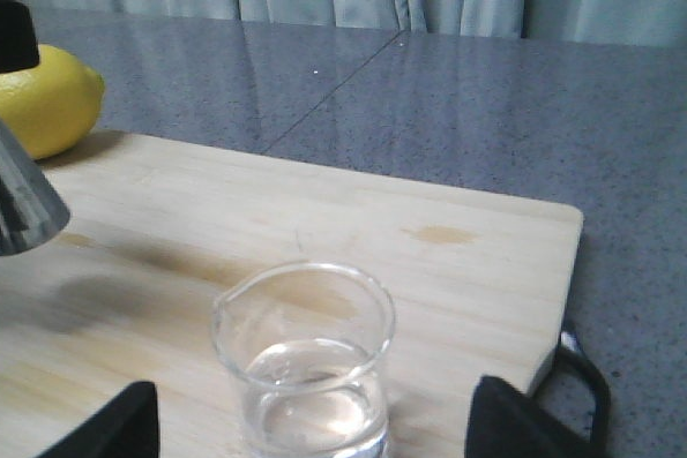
The lemon at 49,103 would fall on which page of a book spread, left or right, if the image is printed mirrored? Answer: right
In the camera image, does the lemon at 49,103 fail to be on the gripper's right? Answer: yes
To put the cutting board at 92,312 at the image centre by turning the camera, should the camera turn left or right? Answer: left
